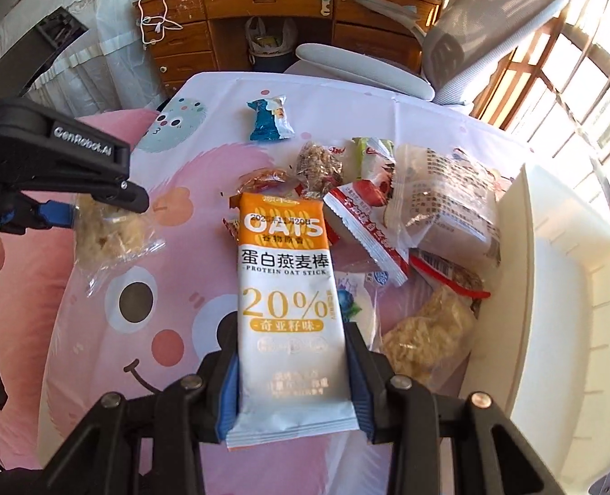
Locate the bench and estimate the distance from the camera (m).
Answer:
[213,95], 0.357 m

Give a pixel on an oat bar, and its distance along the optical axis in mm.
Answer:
(290, 304), 109 mm

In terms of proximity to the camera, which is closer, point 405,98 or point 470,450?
point 470,450

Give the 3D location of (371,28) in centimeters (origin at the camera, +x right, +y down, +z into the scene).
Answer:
(23.7, -76.3, 72.3)

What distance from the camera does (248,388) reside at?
8.7 centimetres

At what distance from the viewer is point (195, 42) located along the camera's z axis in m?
0.871

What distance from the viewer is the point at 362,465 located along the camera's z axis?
0.574ft

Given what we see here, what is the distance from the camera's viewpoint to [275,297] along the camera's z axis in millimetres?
109

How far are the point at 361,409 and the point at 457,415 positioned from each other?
0.032 meters

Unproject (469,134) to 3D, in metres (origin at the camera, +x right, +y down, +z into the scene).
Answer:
(0.243, -0.168, 0.332)

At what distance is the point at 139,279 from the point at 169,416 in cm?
22.5

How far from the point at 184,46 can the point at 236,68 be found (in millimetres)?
321

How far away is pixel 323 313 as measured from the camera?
10.9cm

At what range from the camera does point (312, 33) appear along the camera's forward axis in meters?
1.049

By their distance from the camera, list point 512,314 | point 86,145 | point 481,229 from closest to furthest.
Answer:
point 86,145 < point 512,314 < point 481,229

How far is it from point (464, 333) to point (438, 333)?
0.025 m

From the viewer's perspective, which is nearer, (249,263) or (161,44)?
(249,263)

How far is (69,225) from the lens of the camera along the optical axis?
15.0cm

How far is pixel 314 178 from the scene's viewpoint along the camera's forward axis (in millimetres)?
256
